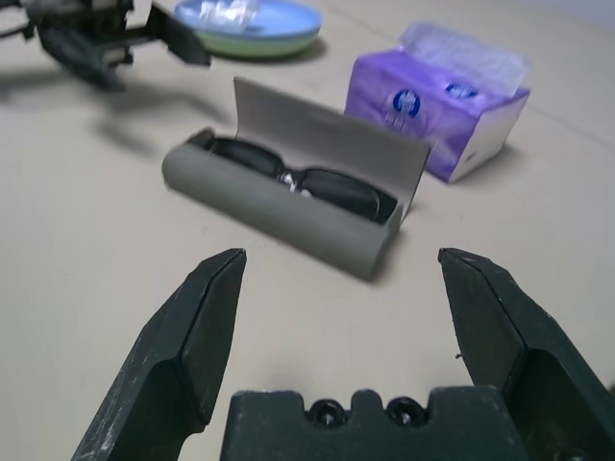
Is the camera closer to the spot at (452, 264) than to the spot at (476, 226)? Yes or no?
yes
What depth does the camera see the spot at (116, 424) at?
0.064m
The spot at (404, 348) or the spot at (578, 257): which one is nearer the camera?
the spot at (404, 348)
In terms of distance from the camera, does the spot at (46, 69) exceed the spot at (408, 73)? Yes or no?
yes
